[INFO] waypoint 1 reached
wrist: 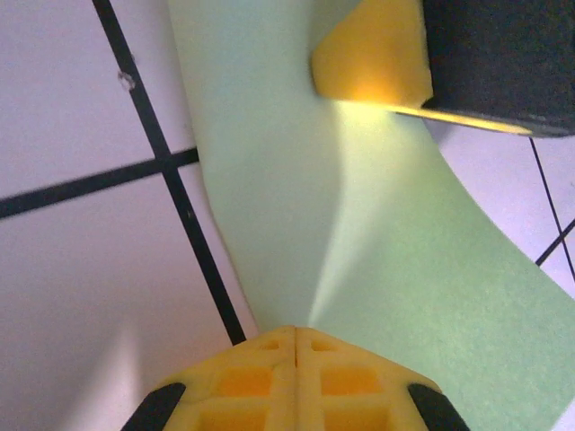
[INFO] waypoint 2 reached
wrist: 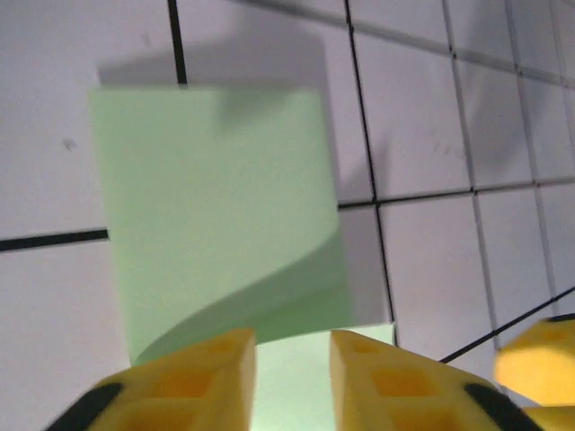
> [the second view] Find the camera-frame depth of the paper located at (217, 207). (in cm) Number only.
14.4
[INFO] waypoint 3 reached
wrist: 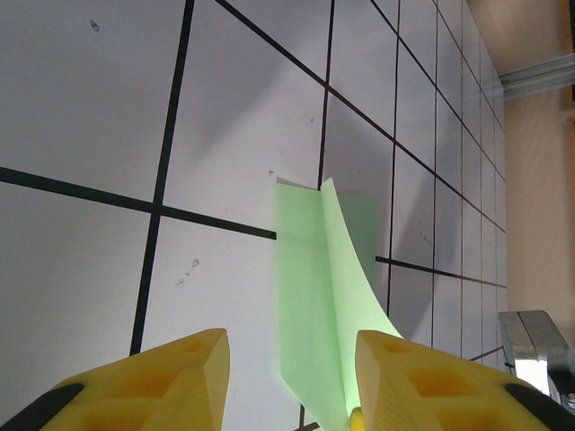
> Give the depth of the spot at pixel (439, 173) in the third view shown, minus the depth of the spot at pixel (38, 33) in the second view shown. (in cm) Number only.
26.6
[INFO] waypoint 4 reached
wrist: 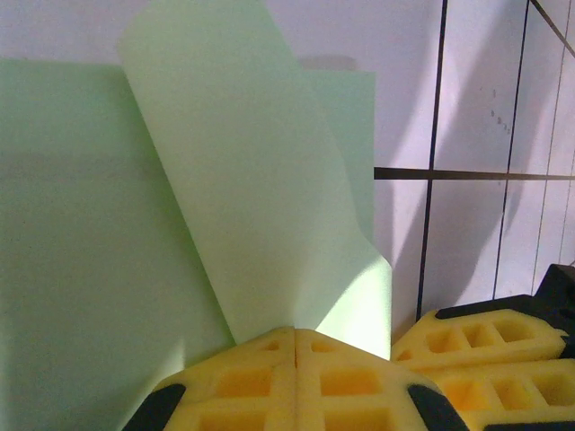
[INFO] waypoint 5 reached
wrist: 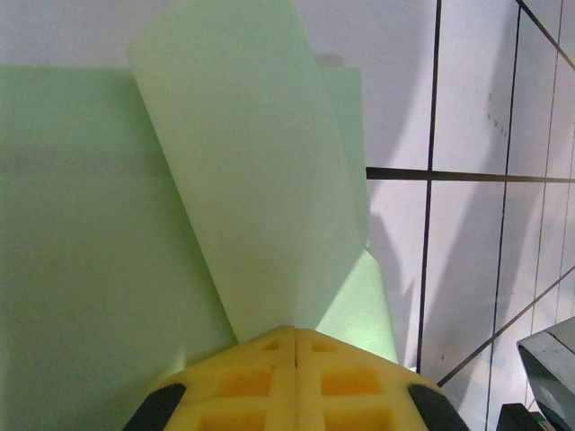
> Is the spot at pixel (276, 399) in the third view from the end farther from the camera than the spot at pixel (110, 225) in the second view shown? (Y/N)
Y
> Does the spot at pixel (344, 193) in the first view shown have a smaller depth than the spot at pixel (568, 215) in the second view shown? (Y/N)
Y
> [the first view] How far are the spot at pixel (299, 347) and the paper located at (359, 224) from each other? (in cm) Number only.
5.2
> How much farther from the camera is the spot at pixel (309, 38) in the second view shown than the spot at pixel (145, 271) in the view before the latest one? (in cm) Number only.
11.2
